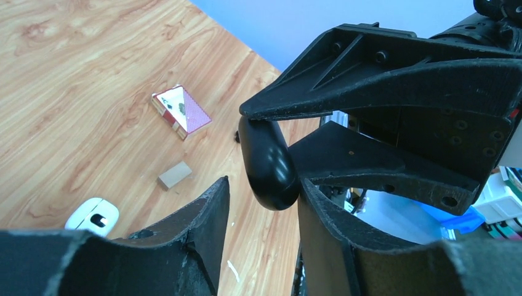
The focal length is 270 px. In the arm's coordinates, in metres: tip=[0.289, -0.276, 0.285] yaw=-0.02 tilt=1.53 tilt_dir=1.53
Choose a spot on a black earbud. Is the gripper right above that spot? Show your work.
Black earbud: pixel (269, 163)
Going straight down, the gripper lands at: (263, 181)
Offset right in the picture: about -0.013 m (as if seen from straight overhead; perspective puts the point's pixel right of the landing spot)
Offset up in the picture: about -0.007 m (as if seen from straight overhead; perspective puts the point's pixel above the landing spot)
Picture right, in the arm's axes = (cos(yaw), sin(yaw)) = (cos(-0.02), sin(-0.02)) = (1.000, -0.020)
Picture up, in the arm's axes = (-sin(yaw), cos(yaw)) = (0.020, 1.000)
Move = offset right * picture right + offset up * picture up = -0.013 * (1.000, -0.020) + (-0.007) * (0.020, 1.000) = (-0.013, -0.007) m
New position = tip + move = (0.289, -0.276) + (-0.013, -0.007) = (0.276, -0.283) m
Distance to move = sqrt((-0.013)^2 + (-0.007)^2) = 0.015 m
Lined up (within 0.02 m)? 0.015 < 0.02, so yes
